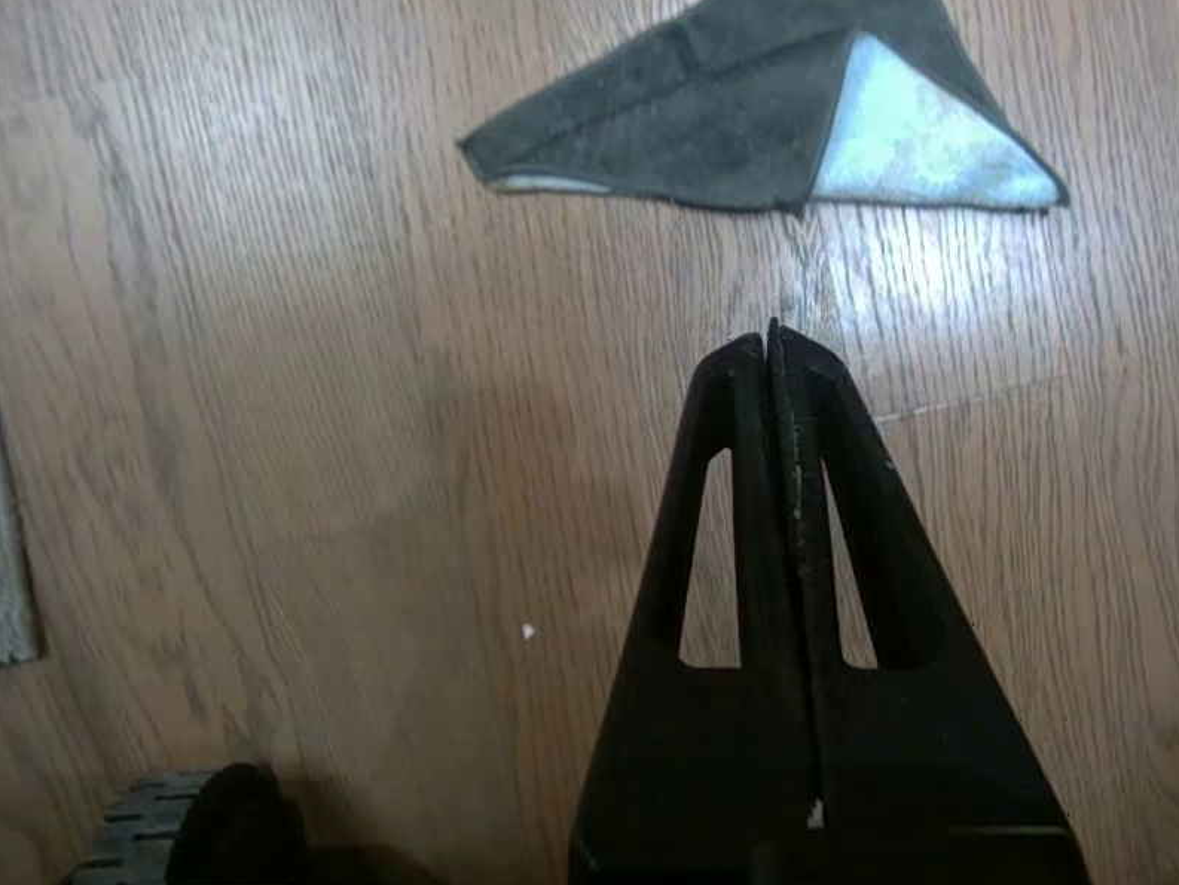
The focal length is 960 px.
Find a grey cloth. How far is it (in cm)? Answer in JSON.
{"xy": [690, 122], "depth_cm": 55.4}
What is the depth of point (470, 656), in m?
0.587
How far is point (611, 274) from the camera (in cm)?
57.1
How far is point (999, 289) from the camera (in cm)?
56.3
